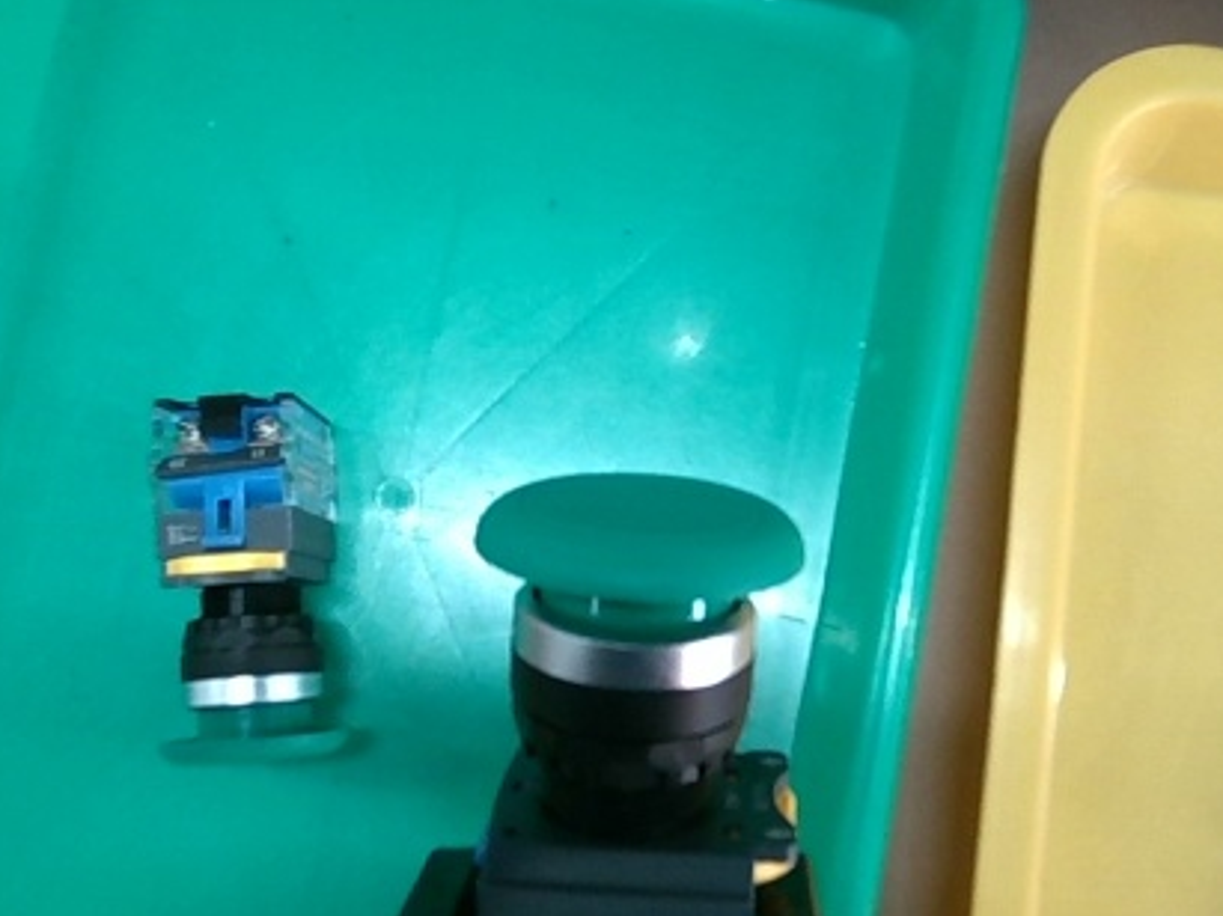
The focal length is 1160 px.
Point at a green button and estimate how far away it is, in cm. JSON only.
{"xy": [635, 566], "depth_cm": 13.2}
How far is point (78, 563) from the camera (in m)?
0.273
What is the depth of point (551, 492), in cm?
15.3
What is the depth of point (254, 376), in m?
0.280
